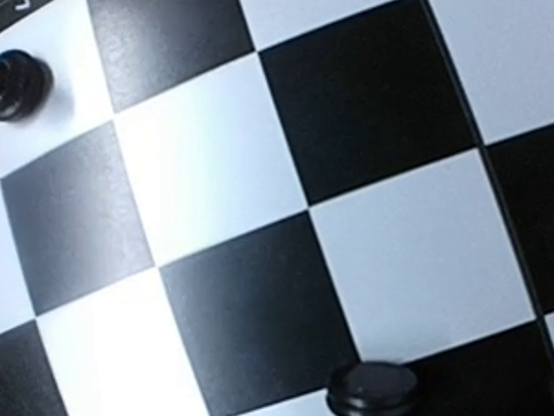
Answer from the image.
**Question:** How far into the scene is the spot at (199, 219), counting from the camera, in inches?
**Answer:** Approximately 4.6 in.

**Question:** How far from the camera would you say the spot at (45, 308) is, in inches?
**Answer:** Approximately 4.9 in.

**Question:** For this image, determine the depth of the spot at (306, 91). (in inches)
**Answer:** Approximately 4.5 in.

